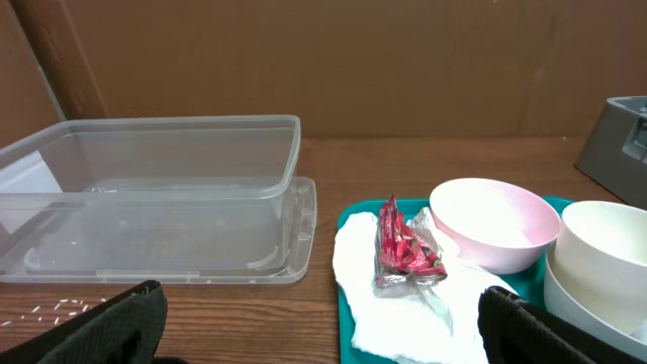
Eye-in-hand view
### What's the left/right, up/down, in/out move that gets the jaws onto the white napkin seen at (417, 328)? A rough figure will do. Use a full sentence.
The end effector reaches the white napkin with its fingertips after moving 7cm right, 14cm down and 11cm forward.

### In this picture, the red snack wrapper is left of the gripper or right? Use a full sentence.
To grasp the red snack wrapper, the jaws have to slide right.

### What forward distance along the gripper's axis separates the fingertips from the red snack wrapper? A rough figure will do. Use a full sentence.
Along the gripper's pointing direction, the red snack wrapper lies ahead of the fingertips by 17cm.

